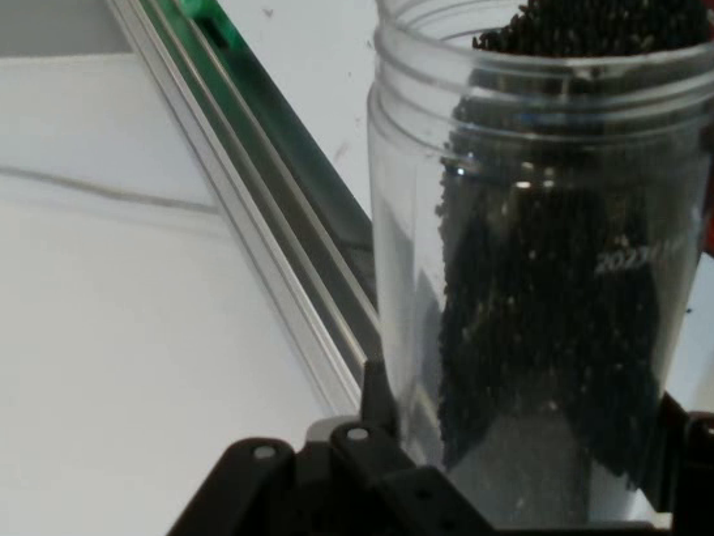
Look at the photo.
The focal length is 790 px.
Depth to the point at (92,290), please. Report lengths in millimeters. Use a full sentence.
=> From the viewpoint of this photo, the point at (92,290) is 657 mm away.
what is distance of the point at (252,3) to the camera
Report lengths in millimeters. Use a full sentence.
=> The distance between the lens and the point at (252,3) is 583 mm.
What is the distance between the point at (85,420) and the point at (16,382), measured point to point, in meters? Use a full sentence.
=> The direct distance between the point at (85,420) and the point at (16,382) works out to 0.059 m.
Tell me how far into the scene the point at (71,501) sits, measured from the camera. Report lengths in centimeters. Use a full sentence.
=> The distance from the camera to the point at (71,501) is 53.0 cm.
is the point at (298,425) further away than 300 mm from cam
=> yes
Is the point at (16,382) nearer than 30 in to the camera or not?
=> yes
